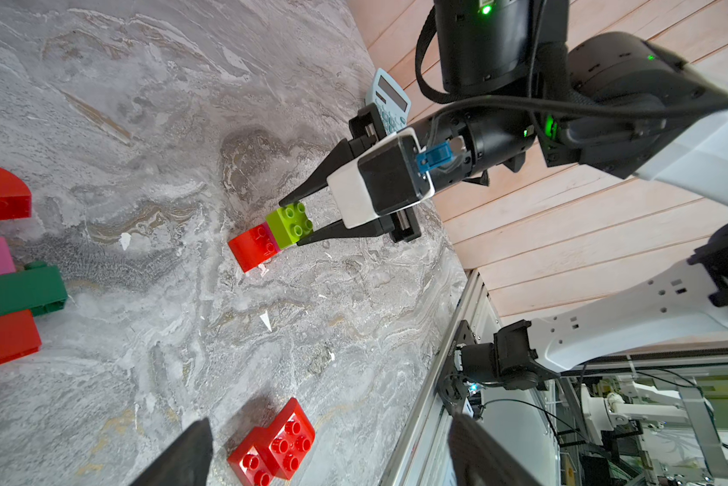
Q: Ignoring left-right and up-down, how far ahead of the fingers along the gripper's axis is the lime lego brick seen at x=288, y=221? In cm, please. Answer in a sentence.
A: That'd be 18.1 cm.
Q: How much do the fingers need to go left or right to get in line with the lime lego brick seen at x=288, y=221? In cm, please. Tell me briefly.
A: Approximately 3.8 cm left.
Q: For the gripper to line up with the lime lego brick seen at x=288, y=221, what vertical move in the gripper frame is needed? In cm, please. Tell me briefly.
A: Looks like 0.4 cm up.
